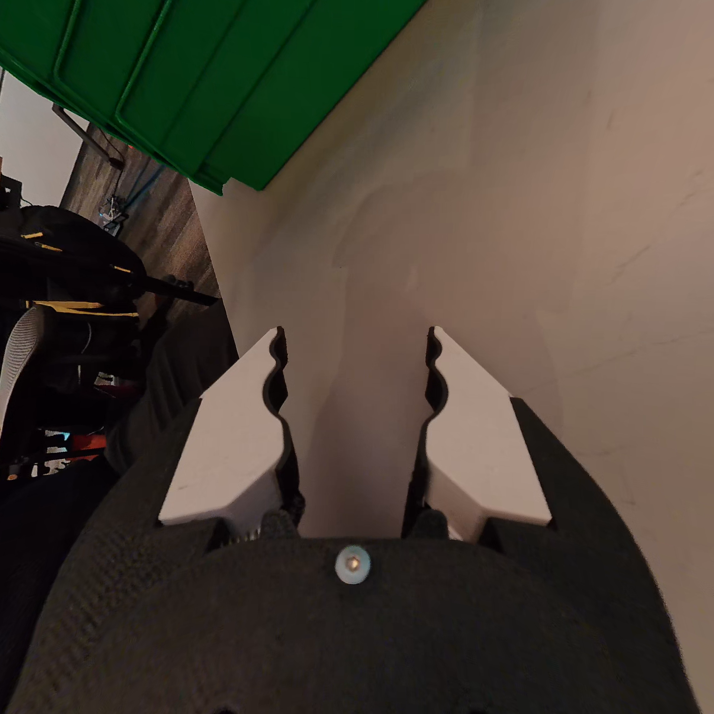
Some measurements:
Input: Which of these is closer to the viewer: the bins located at (185, 77) or the table located at (502, 231)?
Output: the table
Input: the spot at (274, 436) or the spot at (432, 391) nearer to camera
Output: the spot at (274, 436)
Input: what is distance of the spot at (166, 79) to the camera
I need it in inches.
Output: 6.5 inches
Input: which of the spot at (257, 434) and the spot at (111, 126) does the camera see from farther away
Output: the spot at (111, 126)
Input: Please identify which of the spot at (584, 239) and the spot at (197, 354) is nearest the camera.
Output: the spot at (584, 239)
Input: What's the 3D distance the spot at (584, 239) to the table located at (502, 231)? I need it in inches.
Output: 1.3 inches
Input: How far from the spot at (197, 354) is the bins located at (185, 77)? I need it in inches.
Output: 8.8 inches
